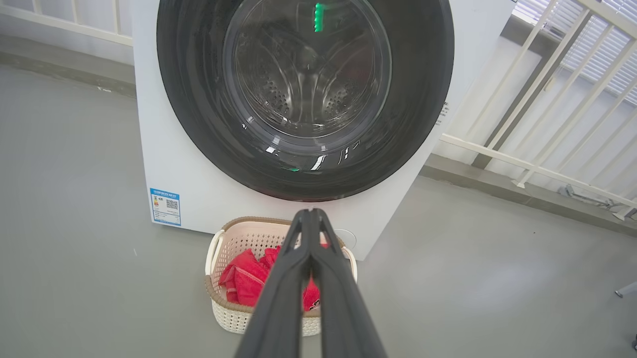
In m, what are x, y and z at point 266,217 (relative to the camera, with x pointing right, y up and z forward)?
(-0.138, -0.063, 0.624)

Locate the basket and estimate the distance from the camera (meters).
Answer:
(234, 223), 0.559 meters

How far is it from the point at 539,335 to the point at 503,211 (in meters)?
0.858

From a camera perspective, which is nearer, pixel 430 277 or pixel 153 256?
pixel 153 256

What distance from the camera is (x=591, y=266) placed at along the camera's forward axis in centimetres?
121.4

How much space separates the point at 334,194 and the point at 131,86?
1279 millimetres

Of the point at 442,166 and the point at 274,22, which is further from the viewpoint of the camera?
the point at 442,166

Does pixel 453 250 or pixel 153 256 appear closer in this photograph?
pixel 153 256

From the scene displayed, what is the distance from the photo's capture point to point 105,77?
113.7 centimetres

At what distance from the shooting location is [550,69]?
1.370m

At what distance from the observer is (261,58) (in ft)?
1.484

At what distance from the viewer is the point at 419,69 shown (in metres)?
0.403

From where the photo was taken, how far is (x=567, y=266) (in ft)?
3.735

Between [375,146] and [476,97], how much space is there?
1354 mm

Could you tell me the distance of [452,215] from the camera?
3.954ft

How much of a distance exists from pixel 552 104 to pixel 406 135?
1701mm

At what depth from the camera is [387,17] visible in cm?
37.2

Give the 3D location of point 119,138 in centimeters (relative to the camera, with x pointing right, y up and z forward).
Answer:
(-78.2, 21.3, 91.4)
